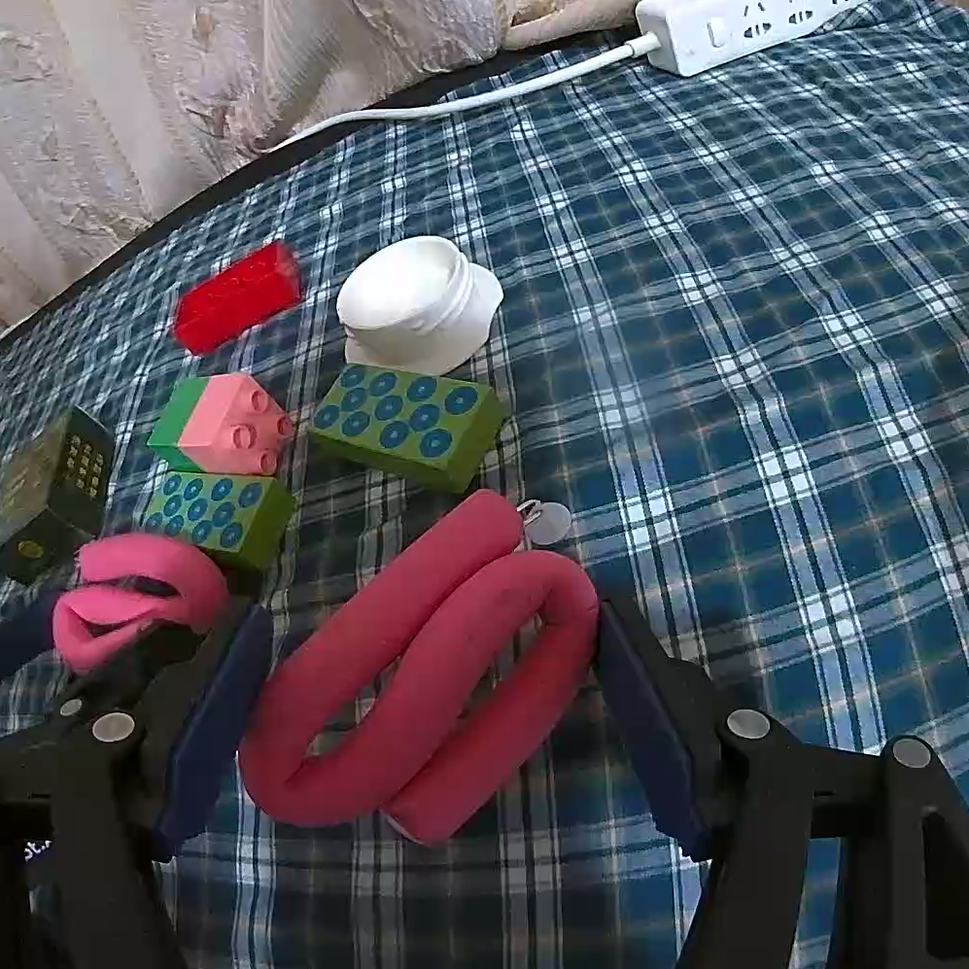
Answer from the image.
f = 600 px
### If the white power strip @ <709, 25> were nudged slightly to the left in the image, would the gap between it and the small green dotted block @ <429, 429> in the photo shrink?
yes

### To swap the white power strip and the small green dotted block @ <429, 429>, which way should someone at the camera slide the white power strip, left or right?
left

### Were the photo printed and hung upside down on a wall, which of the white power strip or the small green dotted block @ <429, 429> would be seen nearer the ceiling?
the small green dotted block

